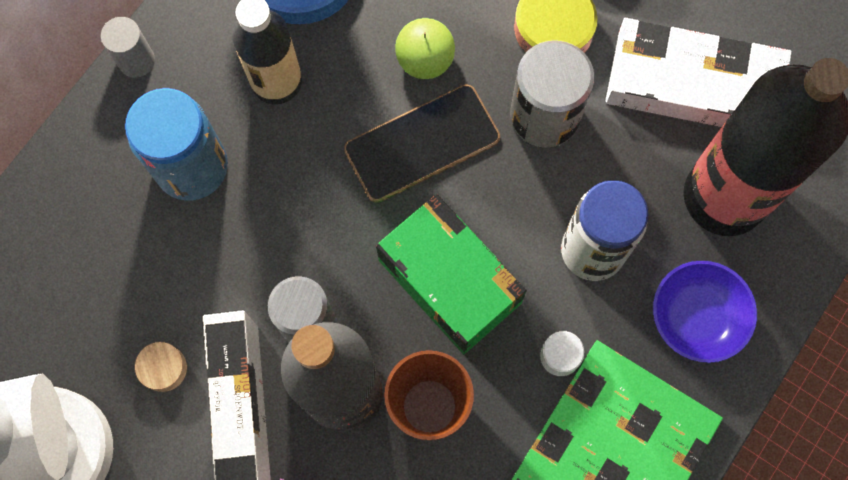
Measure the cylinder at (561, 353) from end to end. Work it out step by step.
True size: about 4.3 cm
Opposite edges: (546, 369), (577, 338)
Size in the image = sqrt((577 - 546)^2 + (369 - 338)^2) = 44 px
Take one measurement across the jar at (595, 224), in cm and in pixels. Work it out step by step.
True size: about 6.3 cm
Opposite edges: (574, 212), (634, 248)
Size in the image = sqrt((634 - 574)^2 + (248 - 212)^2) = 70 px
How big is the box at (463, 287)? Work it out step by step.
True size: about 13.4 cm
Opposite edges: (404, 221), (497, 324)
Size in the image = sqrt((497 - 404)^2 + (324 - 221)^2) = 139 px
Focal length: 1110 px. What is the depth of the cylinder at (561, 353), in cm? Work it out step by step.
Depth = focal length * true size / size in the image = 1110 * 4.3 / 44 = 108.5 cm
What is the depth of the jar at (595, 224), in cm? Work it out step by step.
Depth = focal length * true size / size in the image = 1110 * 6.3 / 70 = 99.9 cm
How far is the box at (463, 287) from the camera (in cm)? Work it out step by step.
Depth = focal length * true size / size in the image = 1110 * 13.4 / 139 = 107.0 cm
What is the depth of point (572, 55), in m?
1.069
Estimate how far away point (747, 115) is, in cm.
91.9
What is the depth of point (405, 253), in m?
1.066
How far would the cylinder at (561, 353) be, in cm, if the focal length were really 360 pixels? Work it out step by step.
Depth = focal length * true size / size in the image = 360 * 4.3 / 44 = 35.2 cm
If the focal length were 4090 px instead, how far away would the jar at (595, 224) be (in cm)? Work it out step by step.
Depth = focal length * true size / size in the image = 4090 * 6.3 / 70 = 368.1 cm
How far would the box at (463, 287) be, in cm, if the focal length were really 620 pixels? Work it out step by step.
Depth = focal length * true size / size in the image = 620 * 13.4 / 139 = 59.8 cm
